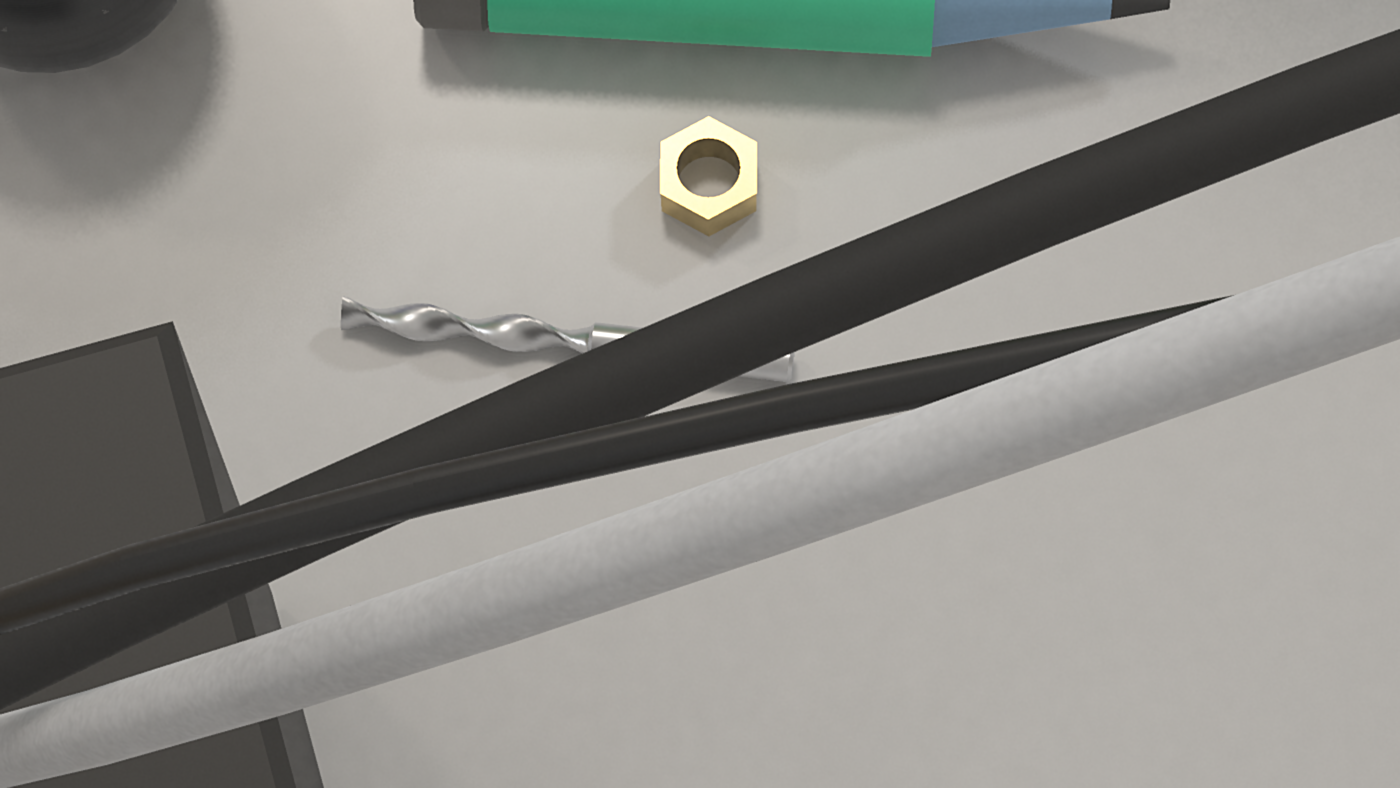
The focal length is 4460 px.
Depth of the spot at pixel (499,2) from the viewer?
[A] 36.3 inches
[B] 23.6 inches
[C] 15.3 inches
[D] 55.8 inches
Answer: B
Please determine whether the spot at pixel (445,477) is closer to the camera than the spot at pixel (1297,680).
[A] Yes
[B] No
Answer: A
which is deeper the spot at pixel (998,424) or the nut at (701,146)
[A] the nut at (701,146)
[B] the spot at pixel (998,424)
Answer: A
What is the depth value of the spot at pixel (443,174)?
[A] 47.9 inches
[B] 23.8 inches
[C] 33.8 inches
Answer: B
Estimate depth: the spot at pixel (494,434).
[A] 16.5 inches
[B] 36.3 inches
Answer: A
